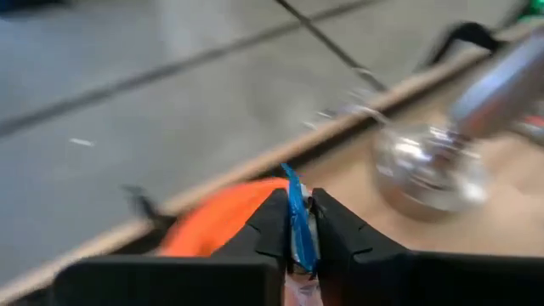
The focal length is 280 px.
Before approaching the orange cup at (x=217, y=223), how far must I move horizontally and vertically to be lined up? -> Left: 0.057 m, then down: 0.076 m
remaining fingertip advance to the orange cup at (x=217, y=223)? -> 0.099 m
